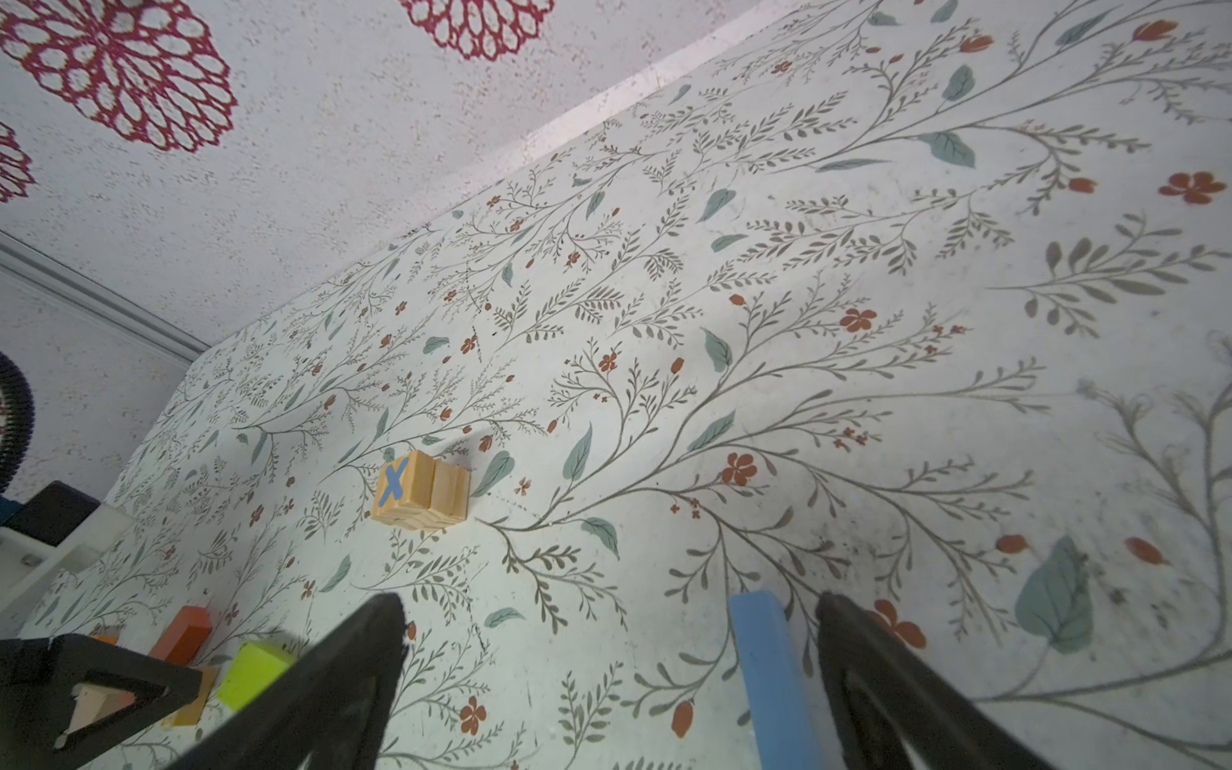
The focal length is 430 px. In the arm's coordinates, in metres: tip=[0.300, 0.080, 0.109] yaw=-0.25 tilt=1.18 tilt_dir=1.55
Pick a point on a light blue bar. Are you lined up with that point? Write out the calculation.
Light blue bar: at (797, 736)
Going straight down, the gripper lands at: (730, 667)
Error right in the image ≈ 0.024 m
Error up in the image ≈ -0.020 m
Image right, in the arm's axes = (cos(yaw), sin(yaw)) = (cos(-0.25), sin(-0.25)) = (0.969, -0.247)
Image up, in the arm's axes = (-sin(yaw), cos(yaw)) = (0.247, 0.969)
Move = error right · image right + error up · image up = 0.024 · (0.969, -0.247) + (-0.020) · (0.247, 0.969) = (0.018, -0.025) m
Goal = tip + move = (0.300, 0.080) + (0.018, -0.025) = (0.318, 0.055) m
Distance to move = √(0.018² + (-0.025)²) = 0.031 m
Lined up (within 0.02 m)? 0.031 ≥ 0.02, so no
